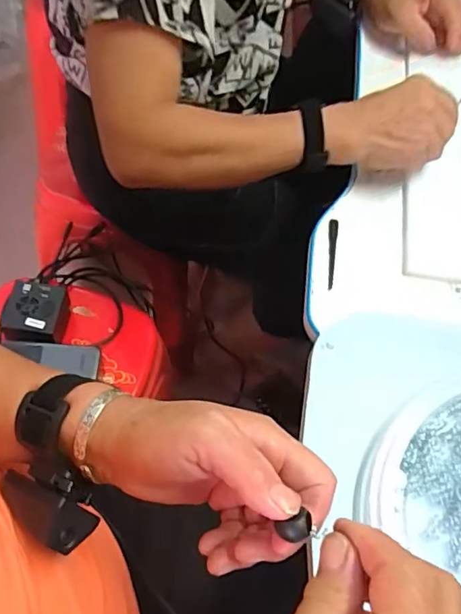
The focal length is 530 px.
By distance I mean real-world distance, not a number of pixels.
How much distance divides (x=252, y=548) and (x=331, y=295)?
33.0 cm

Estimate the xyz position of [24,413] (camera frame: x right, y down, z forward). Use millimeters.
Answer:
(-122, 64, 287)

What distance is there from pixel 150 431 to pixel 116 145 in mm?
375

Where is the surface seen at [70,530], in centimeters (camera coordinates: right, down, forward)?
(-9.2, 12.8, 27.0)

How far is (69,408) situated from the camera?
0.279 m

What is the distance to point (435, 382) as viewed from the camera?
0.404 m

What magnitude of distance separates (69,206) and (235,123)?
405mm

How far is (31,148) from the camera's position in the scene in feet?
5.644

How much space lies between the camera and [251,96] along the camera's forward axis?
0.759 metres

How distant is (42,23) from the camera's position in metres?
1.139

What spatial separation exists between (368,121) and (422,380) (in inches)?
11.68

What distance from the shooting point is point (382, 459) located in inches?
14.87

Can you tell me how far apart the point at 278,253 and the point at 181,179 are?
0.239 m

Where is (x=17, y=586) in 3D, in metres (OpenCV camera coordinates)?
(-0.116, 0.152, 0.248)

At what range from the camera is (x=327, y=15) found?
84.7cm

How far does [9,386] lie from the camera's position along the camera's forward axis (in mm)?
295

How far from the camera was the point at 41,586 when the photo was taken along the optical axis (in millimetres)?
266
